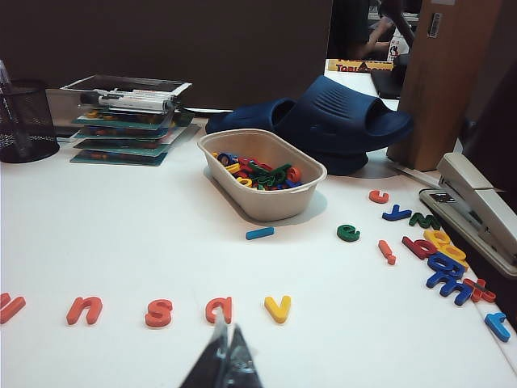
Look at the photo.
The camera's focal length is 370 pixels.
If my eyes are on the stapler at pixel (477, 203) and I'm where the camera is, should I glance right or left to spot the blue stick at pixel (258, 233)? Left.
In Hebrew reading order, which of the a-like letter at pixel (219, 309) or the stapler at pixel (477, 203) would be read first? The stapler.
